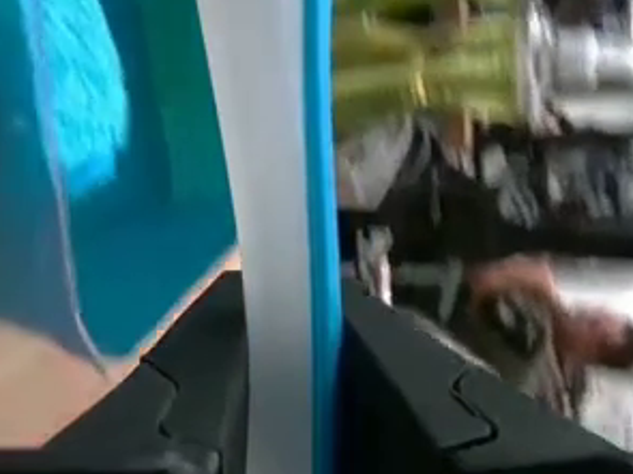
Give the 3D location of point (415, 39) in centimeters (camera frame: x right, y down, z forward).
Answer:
(5.7, -11.6, 40.9)

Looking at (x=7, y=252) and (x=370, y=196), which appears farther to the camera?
(x=370, y=196)

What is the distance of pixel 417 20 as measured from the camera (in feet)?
1.327

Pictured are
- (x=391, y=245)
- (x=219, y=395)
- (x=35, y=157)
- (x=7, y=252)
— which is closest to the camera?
(x=219, y=395)

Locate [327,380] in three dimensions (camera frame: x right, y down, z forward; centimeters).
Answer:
(0.1, 1.7, 8.7)

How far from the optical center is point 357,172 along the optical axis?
0.720 meters

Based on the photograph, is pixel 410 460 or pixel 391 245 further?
pixel 391 245

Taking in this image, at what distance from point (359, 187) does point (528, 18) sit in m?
0.345

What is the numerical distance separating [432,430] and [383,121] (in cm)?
38.7

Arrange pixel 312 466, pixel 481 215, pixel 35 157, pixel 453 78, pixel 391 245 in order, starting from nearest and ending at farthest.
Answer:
pixel 312 466
pixel 35 157
pixel 453 78
pixel 481 215
pixel 391 245

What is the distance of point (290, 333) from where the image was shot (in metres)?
0.084

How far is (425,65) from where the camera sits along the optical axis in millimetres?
415

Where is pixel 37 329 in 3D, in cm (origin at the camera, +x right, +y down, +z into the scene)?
(-10.6, 3.5, 25.4)

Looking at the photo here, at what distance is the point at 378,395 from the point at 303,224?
0.069 feet

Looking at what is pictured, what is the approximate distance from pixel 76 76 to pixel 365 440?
0.745 ft

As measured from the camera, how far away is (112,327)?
0.894 feet

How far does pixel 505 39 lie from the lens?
1.293 ft

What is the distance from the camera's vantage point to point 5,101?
0.213 meters

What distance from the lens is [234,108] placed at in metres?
0.080

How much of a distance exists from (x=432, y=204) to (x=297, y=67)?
2.082 feet

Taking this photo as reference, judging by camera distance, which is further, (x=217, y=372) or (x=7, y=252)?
(x=7, y=252)

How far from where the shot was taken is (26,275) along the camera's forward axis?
0.245 metres

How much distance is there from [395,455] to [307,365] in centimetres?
1.7
